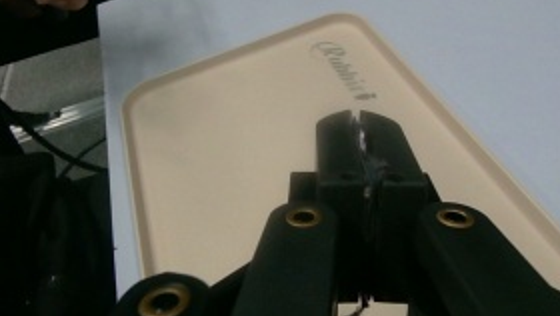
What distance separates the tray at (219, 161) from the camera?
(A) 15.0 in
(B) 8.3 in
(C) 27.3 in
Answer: A
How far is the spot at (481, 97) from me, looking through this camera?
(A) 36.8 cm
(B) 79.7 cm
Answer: A
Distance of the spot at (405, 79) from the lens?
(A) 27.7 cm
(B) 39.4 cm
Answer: B
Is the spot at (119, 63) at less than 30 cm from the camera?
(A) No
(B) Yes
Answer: A
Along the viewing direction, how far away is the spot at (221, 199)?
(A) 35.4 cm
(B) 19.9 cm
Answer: A
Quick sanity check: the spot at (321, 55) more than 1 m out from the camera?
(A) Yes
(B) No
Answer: B
